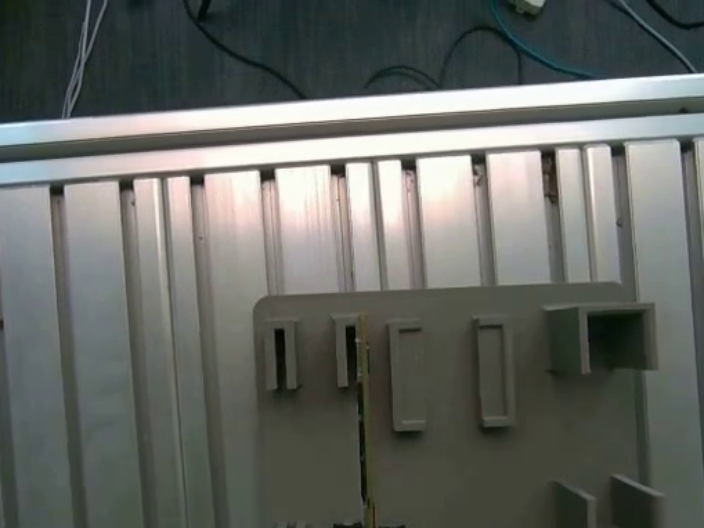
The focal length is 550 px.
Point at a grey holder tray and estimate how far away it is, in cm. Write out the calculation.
Location: (504, 386)
Edge pixels: (262, 457), (635, 441)
Size in the image = √((635 - 262)² + (457 - 441)²) = 373 px
Physical size ≈ 20.5 cm
Distance from the camera = focal length × physical size / size in the image = 550 × 20.5 / 373 = 30.2 cm
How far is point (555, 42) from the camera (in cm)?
115.0
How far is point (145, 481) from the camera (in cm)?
30.8
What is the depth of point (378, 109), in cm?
30.6
